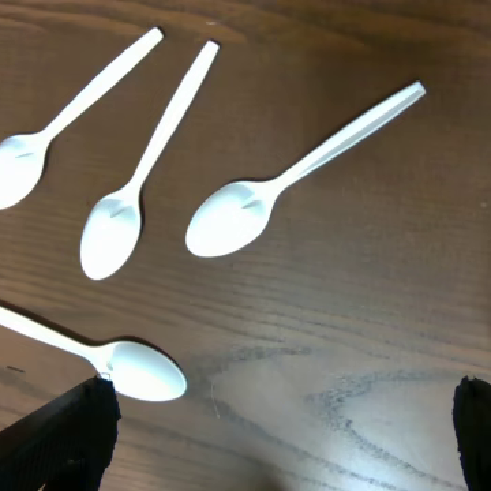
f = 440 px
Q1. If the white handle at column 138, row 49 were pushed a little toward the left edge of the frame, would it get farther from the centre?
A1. yes

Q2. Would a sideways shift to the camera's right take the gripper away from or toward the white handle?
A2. away from

